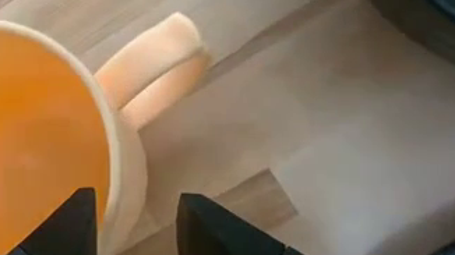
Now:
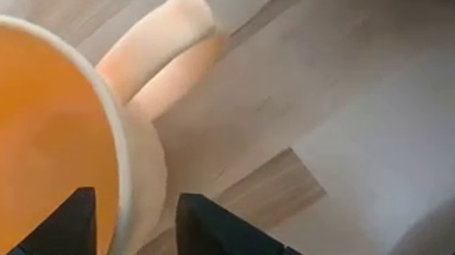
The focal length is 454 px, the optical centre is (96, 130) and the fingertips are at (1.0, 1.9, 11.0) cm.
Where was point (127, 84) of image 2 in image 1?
[122, 93]
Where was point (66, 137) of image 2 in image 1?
[61, 140]
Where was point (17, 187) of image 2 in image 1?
[12, 185]
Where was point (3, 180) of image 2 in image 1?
[0, 177]
